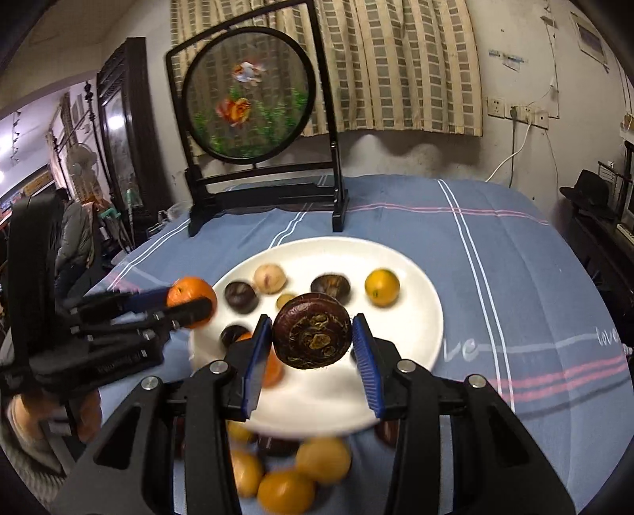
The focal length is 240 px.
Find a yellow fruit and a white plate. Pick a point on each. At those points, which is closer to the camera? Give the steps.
Yellow fruit: at (381, 283), depth ~ 23.9 cm
White plate: at (320, 401), depth ~ 17.8 cm
Comparison: 17.8 < 23.9
Answer: white plate
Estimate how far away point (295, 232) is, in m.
0.428
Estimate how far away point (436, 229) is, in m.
0.347
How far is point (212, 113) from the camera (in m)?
0.409
